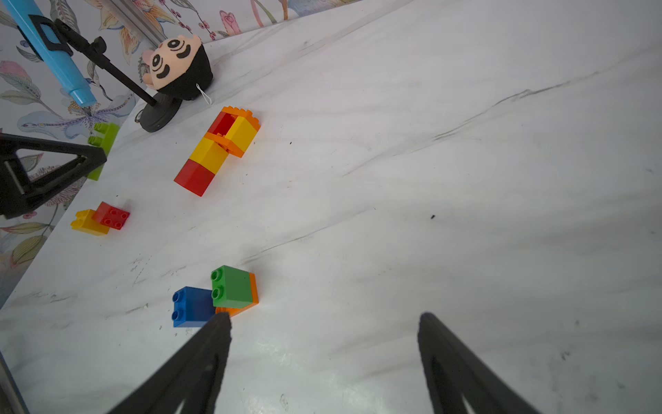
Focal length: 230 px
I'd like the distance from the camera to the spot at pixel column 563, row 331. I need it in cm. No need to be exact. It's about 15cm away.
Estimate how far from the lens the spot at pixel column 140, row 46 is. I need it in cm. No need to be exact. Somewhere near 65cm.
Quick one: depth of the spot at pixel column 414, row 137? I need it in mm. Its depth is about 254mm.
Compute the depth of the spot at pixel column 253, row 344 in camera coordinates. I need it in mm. That's 232mm.
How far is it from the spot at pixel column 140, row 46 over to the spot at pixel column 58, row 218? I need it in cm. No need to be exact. ~47cm
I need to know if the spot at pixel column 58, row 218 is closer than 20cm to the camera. no
